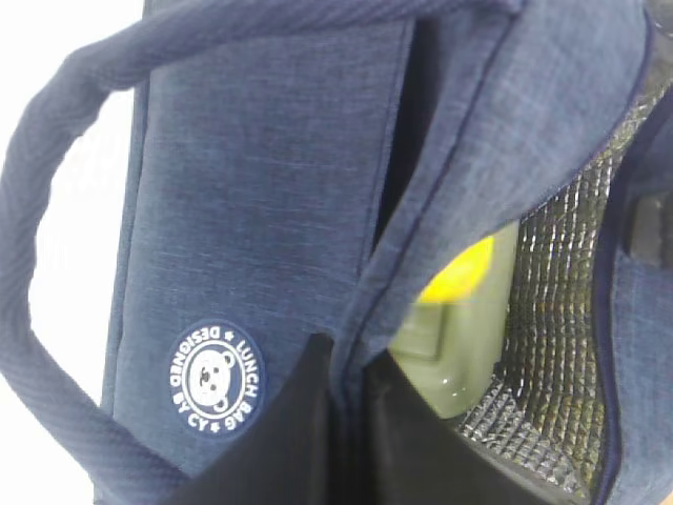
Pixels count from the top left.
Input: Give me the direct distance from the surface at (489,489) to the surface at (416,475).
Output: Looks like 0.9 centimeters.
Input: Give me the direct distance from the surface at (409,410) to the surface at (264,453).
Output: Looks like 2.6 centimeters.
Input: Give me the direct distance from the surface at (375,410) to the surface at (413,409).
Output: Looks like 0.6 centimeters.
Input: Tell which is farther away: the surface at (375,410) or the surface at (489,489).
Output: The surface at (375,410).
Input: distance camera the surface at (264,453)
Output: I'd estimate 7.2 centimeters.
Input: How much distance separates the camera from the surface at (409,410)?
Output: 8.5 centimeters from the camera.
